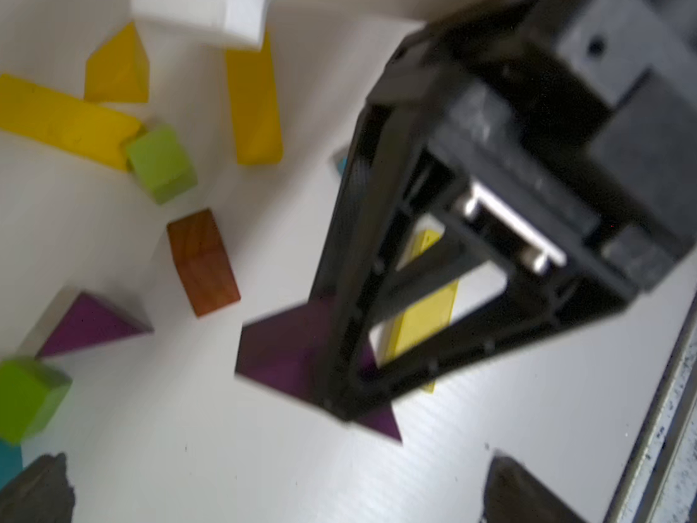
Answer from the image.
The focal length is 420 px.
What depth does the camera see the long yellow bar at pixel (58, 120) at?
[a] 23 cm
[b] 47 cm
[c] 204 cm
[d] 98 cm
a

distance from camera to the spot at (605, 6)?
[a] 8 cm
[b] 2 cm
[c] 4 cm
a

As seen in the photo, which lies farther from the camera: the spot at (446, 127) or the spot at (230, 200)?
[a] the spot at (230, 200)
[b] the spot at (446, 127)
a

